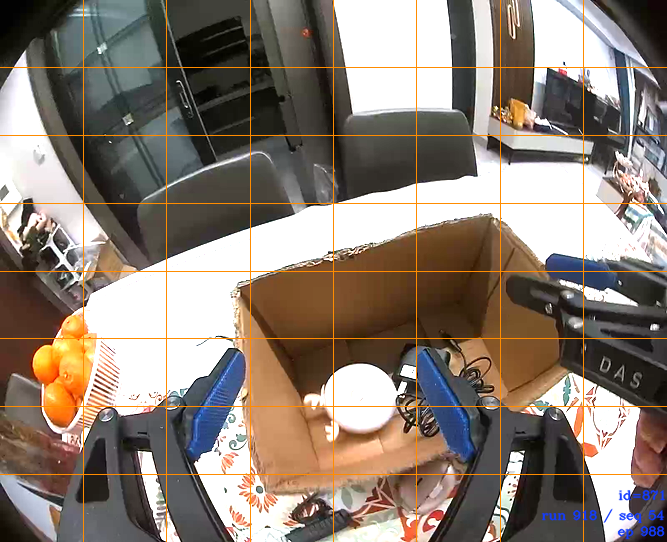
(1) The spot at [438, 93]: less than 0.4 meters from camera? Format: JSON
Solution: {"result": false}
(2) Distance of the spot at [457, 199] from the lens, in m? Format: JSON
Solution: {"result_m": 0.442}
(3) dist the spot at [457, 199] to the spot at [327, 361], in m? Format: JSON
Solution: {"result_m": 0.394}
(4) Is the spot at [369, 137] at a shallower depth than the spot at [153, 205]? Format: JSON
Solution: {"result": false}
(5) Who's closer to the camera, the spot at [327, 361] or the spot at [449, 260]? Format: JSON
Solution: {"result": "spot at [449, 260]"}
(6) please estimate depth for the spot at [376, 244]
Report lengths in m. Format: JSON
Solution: {"result_m": 0.184}
